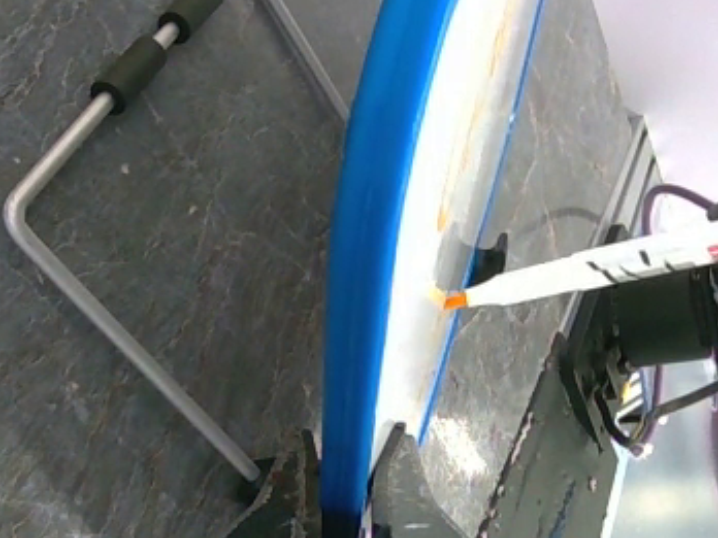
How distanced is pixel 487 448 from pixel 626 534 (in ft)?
0.709

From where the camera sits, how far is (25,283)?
7.68 inches

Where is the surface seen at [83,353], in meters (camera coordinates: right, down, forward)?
(-0.070, 0.022, 0.204)

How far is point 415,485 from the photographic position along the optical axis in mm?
114

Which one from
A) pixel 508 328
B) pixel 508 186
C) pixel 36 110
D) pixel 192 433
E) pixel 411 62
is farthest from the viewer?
pixel 508 186

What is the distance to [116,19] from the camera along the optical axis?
238 mm

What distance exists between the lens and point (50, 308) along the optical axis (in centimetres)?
19.9

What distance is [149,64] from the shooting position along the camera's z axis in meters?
0.239

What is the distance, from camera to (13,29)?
208 mm

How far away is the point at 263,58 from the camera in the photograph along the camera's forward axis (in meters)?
0.294

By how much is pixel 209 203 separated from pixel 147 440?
78 millimetres

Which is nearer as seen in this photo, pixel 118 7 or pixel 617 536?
pixel 118 7

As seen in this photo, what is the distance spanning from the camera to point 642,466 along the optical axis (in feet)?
1.950

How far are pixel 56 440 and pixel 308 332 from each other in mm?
109

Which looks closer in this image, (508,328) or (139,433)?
(139,433)

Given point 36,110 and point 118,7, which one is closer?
point 36,110

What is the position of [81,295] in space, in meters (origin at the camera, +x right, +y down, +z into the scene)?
(-0.071, 0.007, 0.207)

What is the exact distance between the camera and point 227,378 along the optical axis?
9.67 inches

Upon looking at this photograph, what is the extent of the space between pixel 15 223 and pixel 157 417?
63mm

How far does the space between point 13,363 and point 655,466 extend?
0.558 m

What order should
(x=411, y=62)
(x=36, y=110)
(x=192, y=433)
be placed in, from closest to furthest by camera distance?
(x=411, y=62) → (x=36, y=110) → (x=192, y=433)

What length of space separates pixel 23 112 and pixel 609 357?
16.66 inches

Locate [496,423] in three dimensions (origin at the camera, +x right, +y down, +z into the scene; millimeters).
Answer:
(69, 78, 400)
